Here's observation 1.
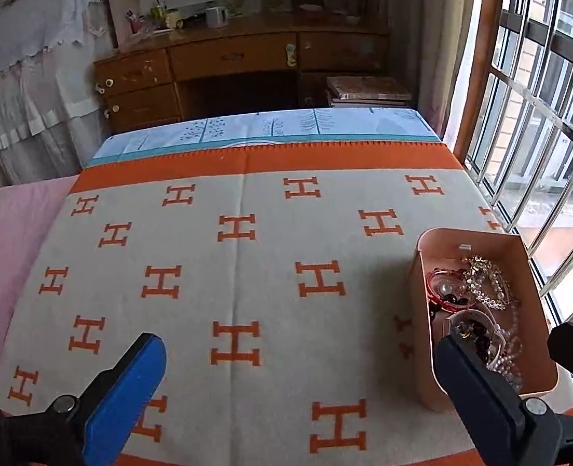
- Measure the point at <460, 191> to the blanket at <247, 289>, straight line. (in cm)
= 32.7
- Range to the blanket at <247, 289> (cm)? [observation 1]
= 32.2
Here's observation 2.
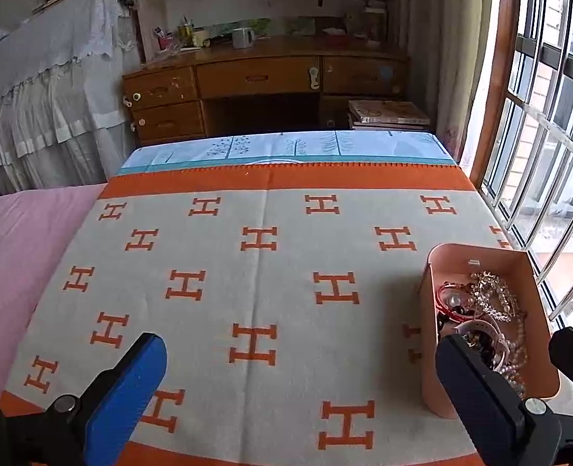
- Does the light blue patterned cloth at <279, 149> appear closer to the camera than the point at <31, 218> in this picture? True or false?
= True
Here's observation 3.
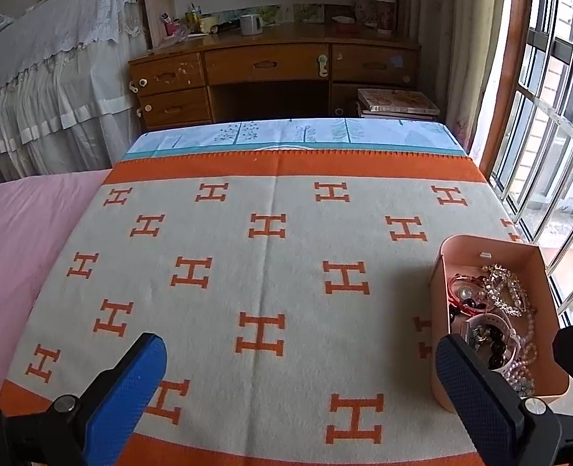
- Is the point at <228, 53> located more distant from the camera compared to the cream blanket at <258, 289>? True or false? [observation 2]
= True
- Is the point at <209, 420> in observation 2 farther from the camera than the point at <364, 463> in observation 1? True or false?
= True
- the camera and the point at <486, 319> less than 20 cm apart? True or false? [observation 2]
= False
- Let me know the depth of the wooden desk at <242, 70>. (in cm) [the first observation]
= 110.5
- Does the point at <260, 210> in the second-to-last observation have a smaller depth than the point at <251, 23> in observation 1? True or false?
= True
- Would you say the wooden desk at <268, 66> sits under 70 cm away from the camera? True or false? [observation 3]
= False
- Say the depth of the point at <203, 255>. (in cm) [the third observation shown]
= 37.3
